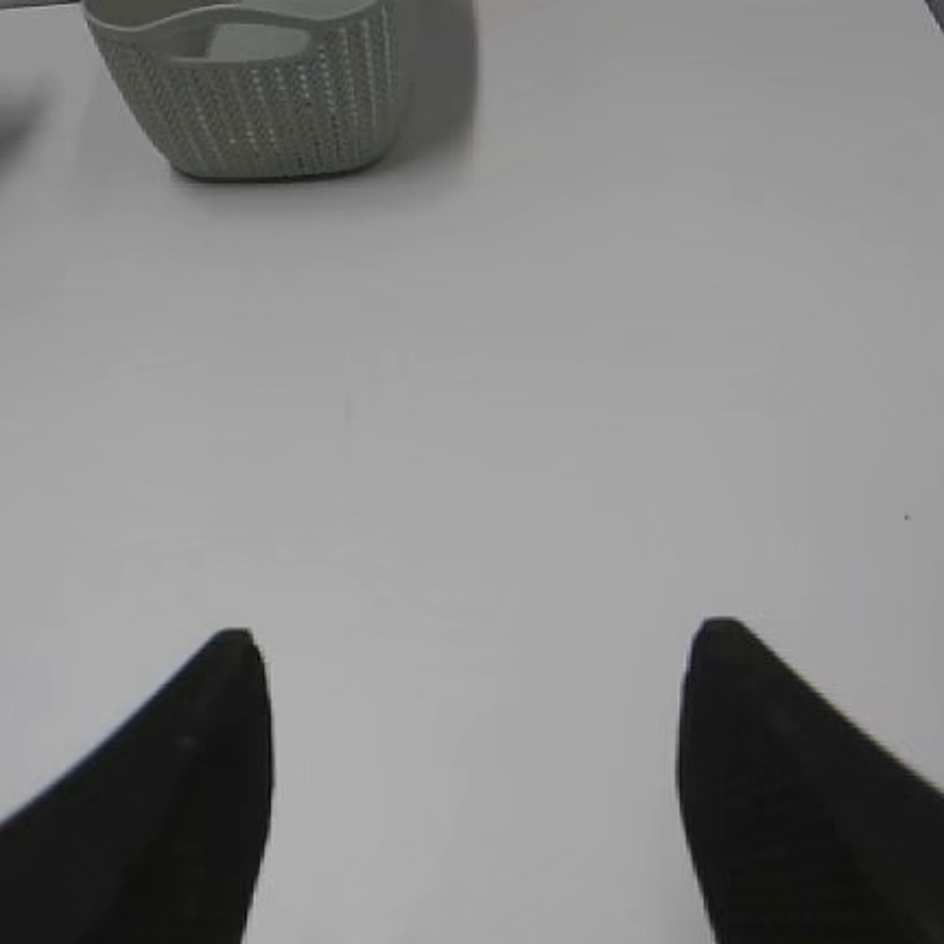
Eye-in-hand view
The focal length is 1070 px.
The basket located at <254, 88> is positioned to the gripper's left.
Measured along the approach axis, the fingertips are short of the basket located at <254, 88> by 41.9 centimetres.
